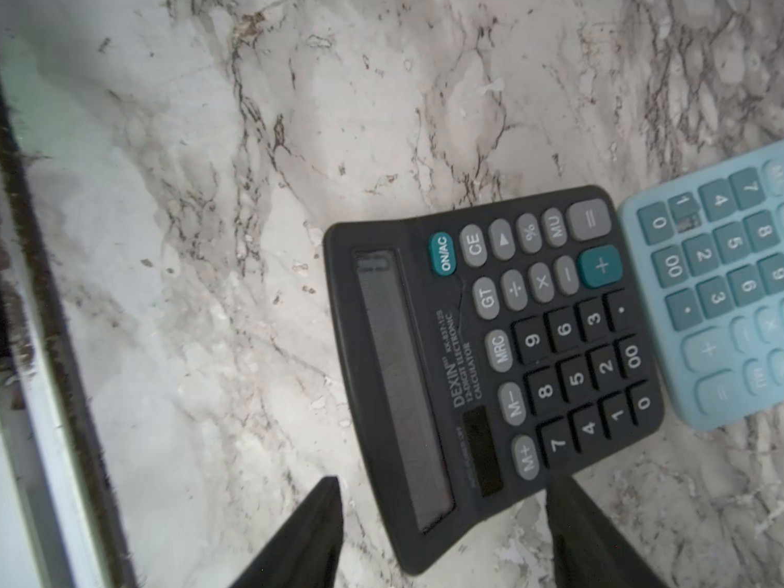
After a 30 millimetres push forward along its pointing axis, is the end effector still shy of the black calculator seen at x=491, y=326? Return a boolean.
true
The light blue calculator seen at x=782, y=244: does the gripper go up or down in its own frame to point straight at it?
It's up.
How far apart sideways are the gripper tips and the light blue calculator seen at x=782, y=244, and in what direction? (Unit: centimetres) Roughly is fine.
Roughly 17 centimetres to the right.
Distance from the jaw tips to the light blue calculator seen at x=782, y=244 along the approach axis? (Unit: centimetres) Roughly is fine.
Approximately 11 centimetres.
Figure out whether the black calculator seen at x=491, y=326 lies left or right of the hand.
My answer: right.
